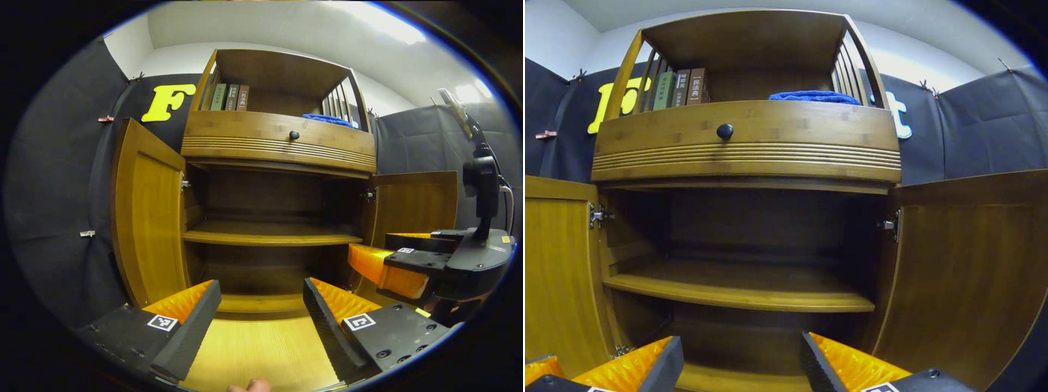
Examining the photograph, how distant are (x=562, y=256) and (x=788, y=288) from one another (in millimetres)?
430

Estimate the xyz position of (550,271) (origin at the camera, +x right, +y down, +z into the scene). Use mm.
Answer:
(-355, 117, 218)

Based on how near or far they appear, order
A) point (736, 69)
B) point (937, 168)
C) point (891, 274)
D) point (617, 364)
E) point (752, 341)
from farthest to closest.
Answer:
point (937, 168)
point (736, 69)
point (752, 341)
point (891, 274)
point (617, 364)

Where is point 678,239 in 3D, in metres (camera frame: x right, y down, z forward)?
(-0.333, 0.147, 0.681)

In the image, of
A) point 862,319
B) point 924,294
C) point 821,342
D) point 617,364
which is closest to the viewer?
point 617,364

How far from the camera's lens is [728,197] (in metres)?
0.715

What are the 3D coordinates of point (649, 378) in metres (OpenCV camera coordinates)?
(-0.058, 0.094, 0.067)

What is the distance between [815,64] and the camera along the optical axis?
75.5cm

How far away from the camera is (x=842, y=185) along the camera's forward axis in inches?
14.79

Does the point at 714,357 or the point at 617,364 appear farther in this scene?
the point at 714,357

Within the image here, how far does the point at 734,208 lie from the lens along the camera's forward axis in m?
0.712

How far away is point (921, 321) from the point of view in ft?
0.804

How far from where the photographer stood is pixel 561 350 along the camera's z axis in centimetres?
18.2

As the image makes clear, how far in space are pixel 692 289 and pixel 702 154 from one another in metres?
0.283

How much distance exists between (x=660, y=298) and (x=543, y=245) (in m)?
0.466

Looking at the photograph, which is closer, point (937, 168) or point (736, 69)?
point (736, 69)

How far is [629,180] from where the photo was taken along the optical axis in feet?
1.181

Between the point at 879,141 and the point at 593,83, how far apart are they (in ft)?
3.728

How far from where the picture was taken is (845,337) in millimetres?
481

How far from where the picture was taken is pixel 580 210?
1.025 ft

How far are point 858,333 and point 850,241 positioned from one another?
0.922ft

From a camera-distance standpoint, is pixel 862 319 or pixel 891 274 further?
pixel 862 319

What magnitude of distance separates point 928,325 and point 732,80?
93.5 cm
